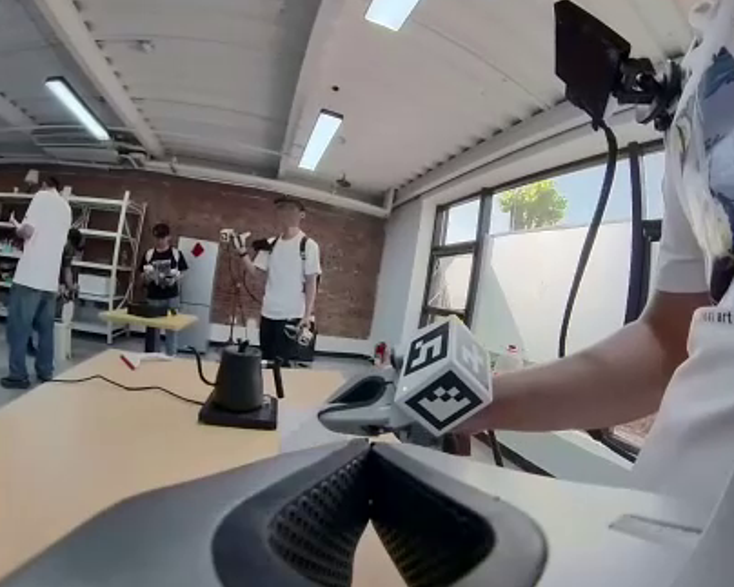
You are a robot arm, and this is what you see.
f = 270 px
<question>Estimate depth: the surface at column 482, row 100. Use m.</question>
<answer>1.98 meters.</answer>
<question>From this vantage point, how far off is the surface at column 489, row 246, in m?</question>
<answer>2.90 meters.</answer>
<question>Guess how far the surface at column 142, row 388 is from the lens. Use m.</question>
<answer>0.66 meters.</answer>
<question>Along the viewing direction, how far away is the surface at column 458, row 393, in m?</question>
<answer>0.21 meters.</answer>
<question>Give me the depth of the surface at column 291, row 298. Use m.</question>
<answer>1.94 meters.</answer>
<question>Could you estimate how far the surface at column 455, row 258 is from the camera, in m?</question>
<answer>3.46 meters.</answer>
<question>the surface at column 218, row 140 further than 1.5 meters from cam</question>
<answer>Yes.</answer>
